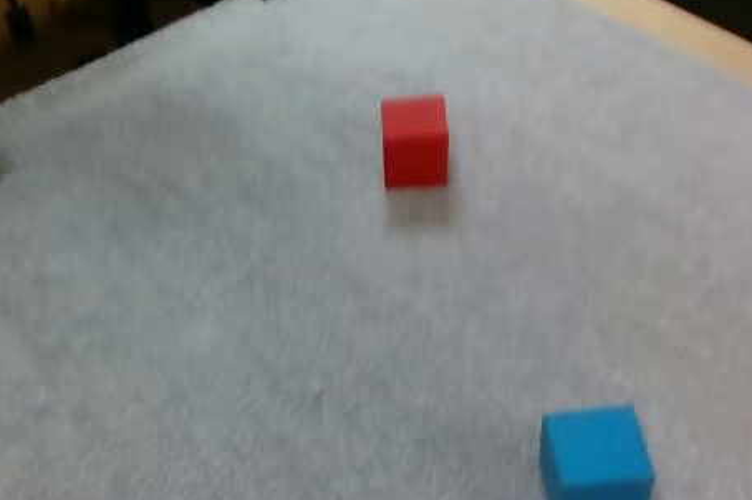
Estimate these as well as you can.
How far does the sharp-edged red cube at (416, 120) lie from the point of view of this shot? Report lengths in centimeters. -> Its depth is about 61.6 centimeters.
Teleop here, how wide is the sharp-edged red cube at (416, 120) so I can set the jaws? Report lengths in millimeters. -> About 39 millimeters.
